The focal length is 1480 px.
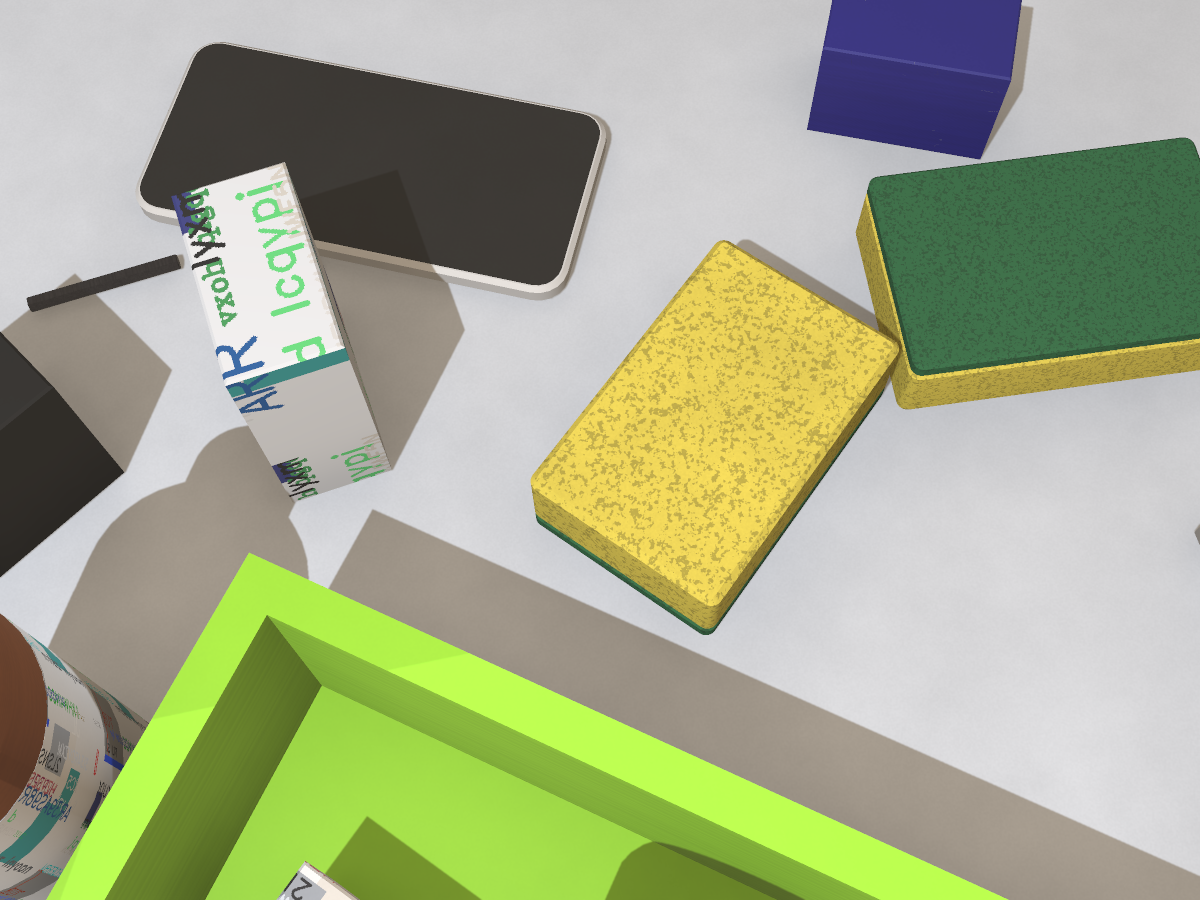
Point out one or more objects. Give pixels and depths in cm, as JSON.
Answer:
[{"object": "block", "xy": [916, 72], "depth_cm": 46.5}, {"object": "phone", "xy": [389, 165], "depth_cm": 49.2}]

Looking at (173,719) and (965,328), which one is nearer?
(173,719)

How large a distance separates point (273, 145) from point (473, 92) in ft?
0.23

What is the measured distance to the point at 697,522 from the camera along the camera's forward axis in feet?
1.36

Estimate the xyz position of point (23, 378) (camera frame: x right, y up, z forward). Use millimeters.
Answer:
(-157, 19, 402)

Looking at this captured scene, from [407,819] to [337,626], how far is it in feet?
0.27

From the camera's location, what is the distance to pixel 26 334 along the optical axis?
479 mm

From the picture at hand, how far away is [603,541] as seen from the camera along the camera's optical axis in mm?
421

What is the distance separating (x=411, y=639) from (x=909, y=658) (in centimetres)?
15.6

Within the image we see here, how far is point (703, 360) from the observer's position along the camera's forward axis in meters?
0.43

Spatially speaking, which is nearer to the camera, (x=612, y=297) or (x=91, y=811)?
(x=91, y=811)

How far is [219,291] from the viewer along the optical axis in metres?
0.39

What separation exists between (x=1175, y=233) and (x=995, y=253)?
2.20 inches

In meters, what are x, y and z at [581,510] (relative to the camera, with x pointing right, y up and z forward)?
(-0.005, -0.017, 0.418)

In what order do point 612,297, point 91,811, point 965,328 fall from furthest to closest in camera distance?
point 612,297
point 965,328
point 91,811

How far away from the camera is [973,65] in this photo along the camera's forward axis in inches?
18.13

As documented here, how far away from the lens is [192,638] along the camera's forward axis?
0.44 m

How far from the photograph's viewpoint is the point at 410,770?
1.375 ft
